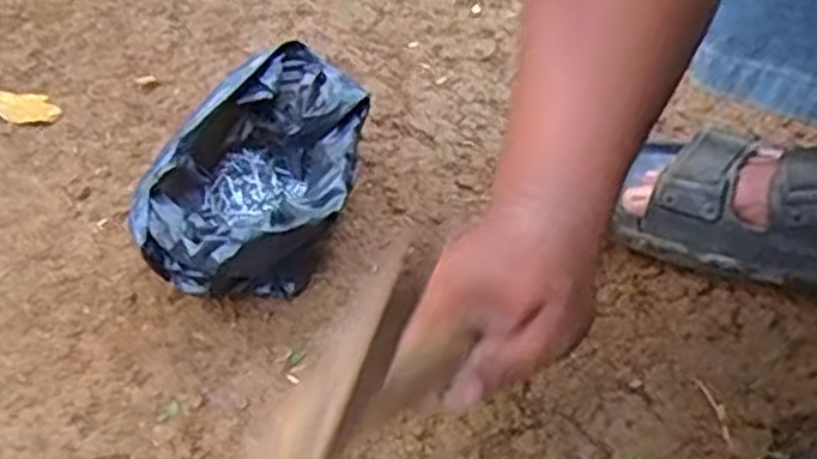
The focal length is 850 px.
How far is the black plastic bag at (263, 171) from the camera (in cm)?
58.1
